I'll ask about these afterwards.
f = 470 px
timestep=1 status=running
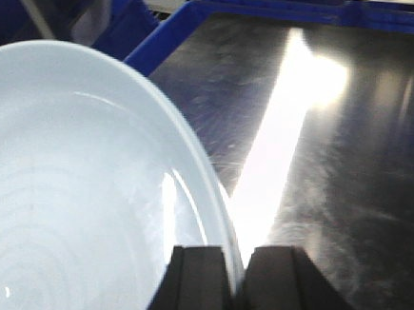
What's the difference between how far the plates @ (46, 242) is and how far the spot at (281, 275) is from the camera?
roughly 0.075m
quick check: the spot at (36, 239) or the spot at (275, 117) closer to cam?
the spot at (36, 239)
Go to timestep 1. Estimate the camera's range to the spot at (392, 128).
roughly 0.442m
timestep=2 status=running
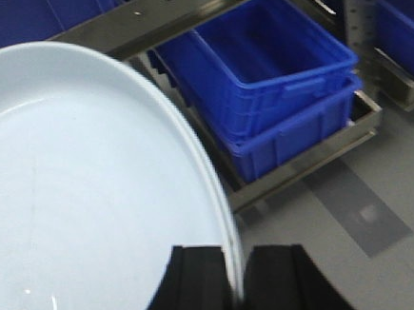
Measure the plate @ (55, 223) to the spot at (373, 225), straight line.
roughly 1.156m
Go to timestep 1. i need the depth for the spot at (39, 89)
roughly 0.177m
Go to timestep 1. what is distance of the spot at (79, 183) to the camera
roughly 0.172m
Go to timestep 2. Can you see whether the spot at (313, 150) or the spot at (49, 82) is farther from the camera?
the spot at (313, 150)
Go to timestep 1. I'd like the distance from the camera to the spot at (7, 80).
roughly 0.178m
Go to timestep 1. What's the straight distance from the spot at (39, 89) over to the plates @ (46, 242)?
roughly 0.055m
